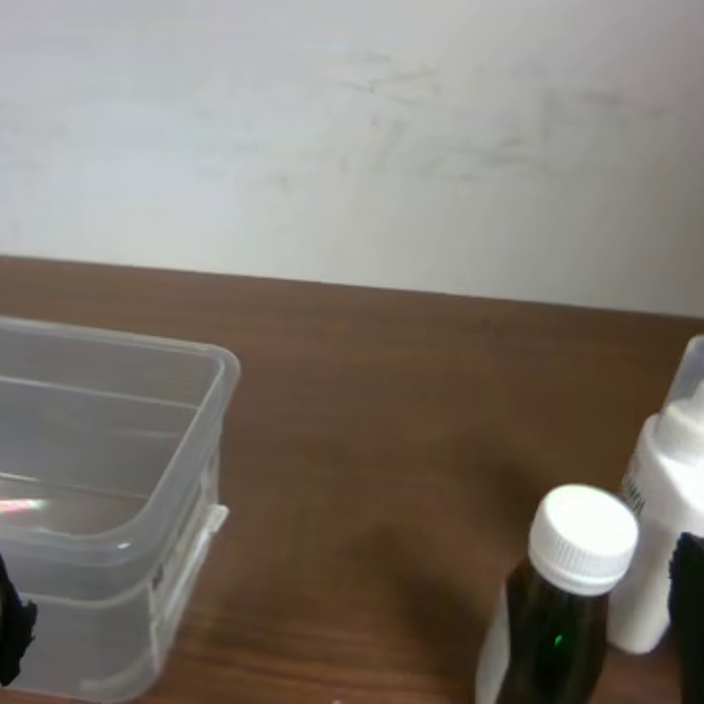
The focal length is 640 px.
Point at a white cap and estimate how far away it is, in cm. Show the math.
Position in the image: (583, 534)
Edges: (565, 591), (599, 489)
Apparent span = √((599 − 565)² + (591 − 489)²) = 108 px
True span ≈ 3.5 cm
Distance from the camera = focal length × true span / apparent span = 640 × 3.5 / 108 = 20.7 cm
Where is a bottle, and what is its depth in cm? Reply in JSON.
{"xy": [540, 663], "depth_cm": 20.3}
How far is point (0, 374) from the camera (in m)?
0.327
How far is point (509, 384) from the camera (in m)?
0.477
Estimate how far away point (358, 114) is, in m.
0.554
